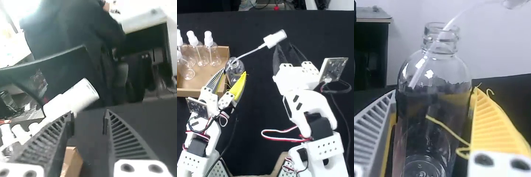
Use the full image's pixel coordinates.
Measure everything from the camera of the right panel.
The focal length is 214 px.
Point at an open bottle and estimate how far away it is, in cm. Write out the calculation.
Position in the image: (432, 87)
Endpoints: (395, 98), (468, 101)
Size in pixels = sqrt((468 - 395)^2 + (101 - 98)^2) = 73 px
Actual size ≈ 4.1 cm
Distance from the camera = focal length * actual size / size in pixels = 214 * 4.1 / 73 = 12.0 cm
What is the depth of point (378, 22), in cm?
176.9
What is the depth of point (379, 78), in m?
1.95
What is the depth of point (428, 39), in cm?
11.2
